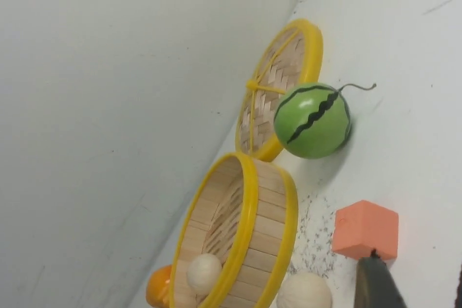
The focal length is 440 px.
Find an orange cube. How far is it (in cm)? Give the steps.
Position in the image: (366, 222)
Edge pixels: (335, 228), (397, 231)
Size in pixels = √((397 − 335)² + (231 − 228)²) = 62 px
Actual size ≈ 4.7 cm
Distance = focal length × actual size / size in pixels = 440 × 4.7 / 62 = 33.4 cm
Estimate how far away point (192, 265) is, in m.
0.570
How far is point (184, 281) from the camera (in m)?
0.614
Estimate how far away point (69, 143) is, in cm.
82.1
